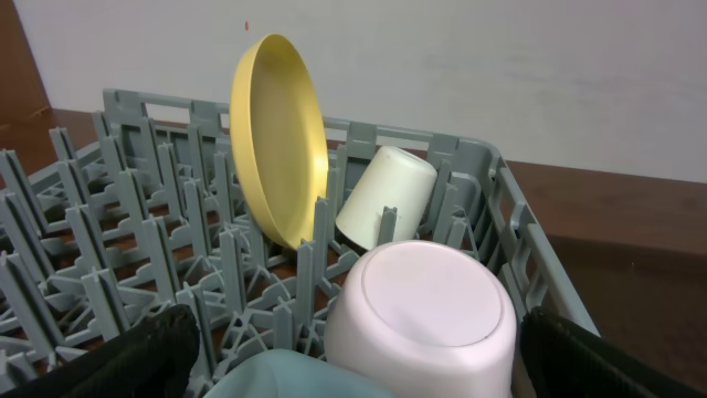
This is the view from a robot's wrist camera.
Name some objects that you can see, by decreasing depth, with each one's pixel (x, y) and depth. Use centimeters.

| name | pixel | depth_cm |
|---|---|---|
| gray dish rack | [128, 226] | 35.0 |
| white cup | [396, 177] | 30.7 |
| yellow plate | [238, 92] | 23.6 |
| white cup | [415, 318] | 18.8 |

